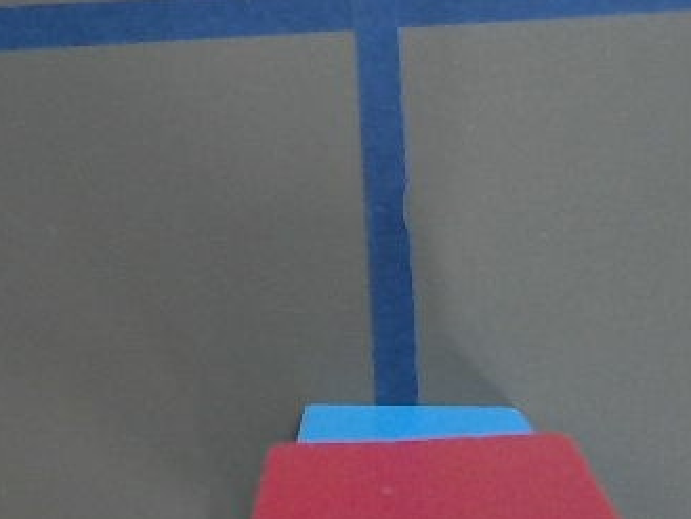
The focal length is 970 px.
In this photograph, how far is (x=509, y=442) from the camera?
165 millimetres

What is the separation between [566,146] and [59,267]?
11.9 centimetres

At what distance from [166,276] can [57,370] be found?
0.033 m

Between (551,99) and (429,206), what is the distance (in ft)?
0.122

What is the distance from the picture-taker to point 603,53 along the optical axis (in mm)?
219

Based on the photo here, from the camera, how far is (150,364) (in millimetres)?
227

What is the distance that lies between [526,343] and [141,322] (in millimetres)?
88

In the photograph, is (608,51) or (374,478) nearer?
(374,478)

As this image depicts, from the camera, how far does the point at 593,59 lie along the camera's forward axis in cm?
21.9

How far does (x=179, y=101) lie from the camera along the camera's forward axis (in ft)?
0.727

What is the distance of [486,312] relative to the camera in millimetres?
224

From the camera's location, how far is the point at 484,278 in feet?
0.732

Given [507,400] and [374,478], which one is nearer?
[374,478]

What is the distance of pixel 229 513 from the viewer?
229 millimetres

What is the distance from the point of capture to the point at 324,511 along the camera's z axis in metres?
0.146

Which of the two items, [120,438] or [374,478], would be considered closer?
[374,478]

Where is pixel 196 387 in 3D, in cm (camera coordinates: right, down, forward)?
(-3.4, 2.9, 22.7)

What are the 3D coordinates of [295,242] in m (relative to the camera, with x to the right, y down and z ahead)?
(-0.011, -0.004, 0.224)

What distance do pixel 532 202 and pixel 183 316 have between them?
8.4 cm

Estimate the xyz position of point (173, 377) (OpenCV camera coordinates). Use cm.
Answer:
(-3.9, 2.7, 22.7)

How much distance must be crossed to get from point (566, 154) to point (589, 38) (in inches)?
1.06
